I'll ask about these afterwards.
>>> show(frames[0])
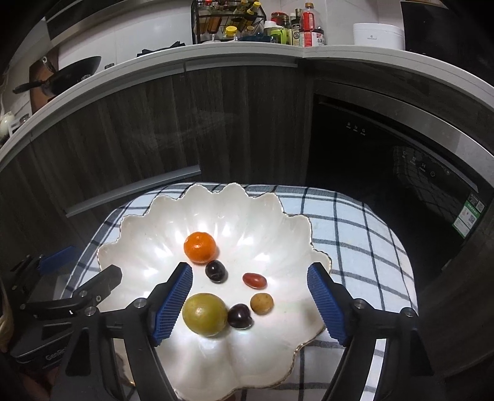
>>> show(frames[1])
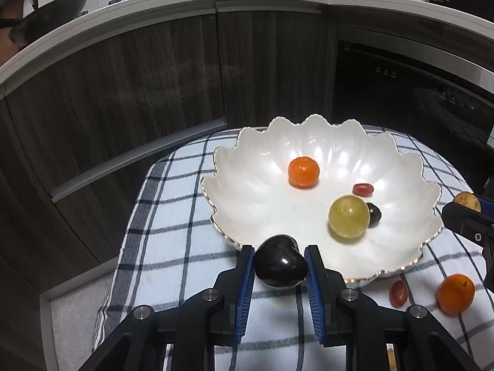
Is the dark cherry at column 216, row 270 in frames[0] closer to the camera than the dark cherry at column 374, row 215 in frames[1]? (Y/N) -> Y.
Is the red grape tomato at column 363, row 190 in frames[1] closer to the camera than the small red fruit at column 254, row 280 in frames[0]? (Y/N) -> N.
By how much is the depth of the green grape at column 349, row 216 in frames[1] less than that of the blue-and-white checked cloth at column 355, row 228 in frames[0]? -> 2.1 in.
